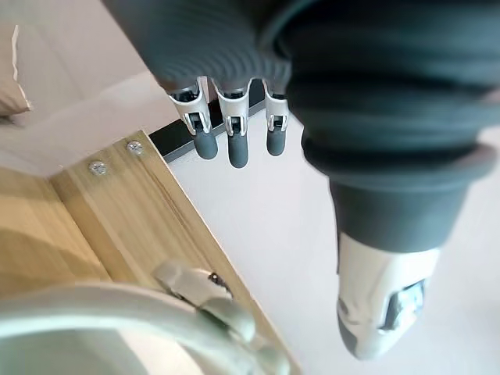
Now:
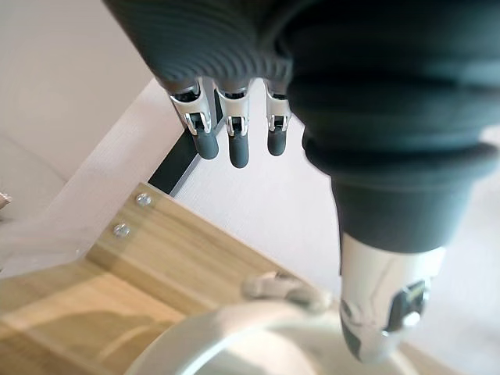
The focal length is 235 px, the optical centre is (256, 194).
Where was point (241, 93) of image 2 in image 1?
on the gripper
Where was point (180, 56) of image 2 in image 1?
on the gripper
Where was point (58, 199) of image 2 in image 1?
[56, 114]
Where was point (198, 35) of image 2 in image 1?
on the gripper
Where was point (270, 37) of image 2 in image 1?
on the gripper
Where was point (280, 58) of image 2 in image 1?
on the gripper
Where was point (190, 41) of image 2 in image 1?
on the gripper
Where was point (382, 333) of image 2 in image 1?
on the gripper
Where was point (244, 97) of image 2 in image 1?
on the gripper
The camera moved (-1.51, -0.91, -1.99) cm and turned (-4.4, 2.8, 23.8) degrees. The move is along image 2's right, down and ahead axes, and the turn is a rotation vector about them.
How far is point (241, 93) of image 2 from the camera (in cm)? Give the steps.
In image 1: it moves with the camera, so can't triangulate
Estimated depth ≈ 10.8 cm
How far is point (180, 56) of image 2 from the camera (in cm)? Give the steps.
In image 1: it moves with the camera, so can't triangulate
Estimated depth ≈ 7.1 cm
